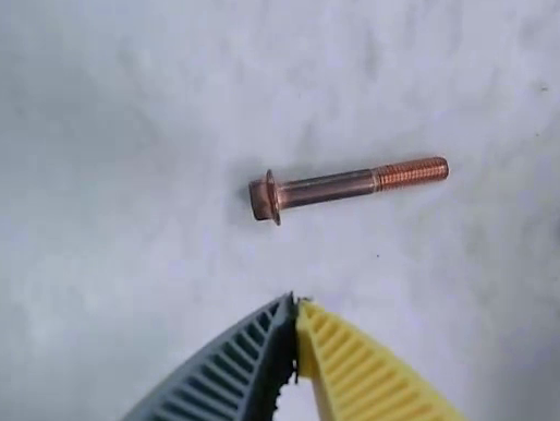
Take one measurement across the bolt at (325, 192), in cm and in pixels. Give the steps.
Real size ≈ 6.2 cm
Edge pixels: (250, 199), (416, 185)
Size in the image = sqrt((416 - 250)^2 + (199 - 185)^2) = 167 px
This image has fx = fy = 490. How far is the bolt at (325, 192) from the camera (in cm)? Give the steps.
Depth = focal length * real size / size in the image = 490 * 6.2 / 167 = 18.2 cm
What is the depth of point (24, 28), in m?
0.181
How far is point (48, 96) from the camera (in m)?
0.185
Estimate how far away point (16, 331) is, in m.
0.200
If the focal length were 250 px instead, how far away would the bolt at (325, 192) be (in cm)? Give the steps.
Depth = focal length * real size / size in the image = 250 * 6.2 / 167 = 9.3 cm
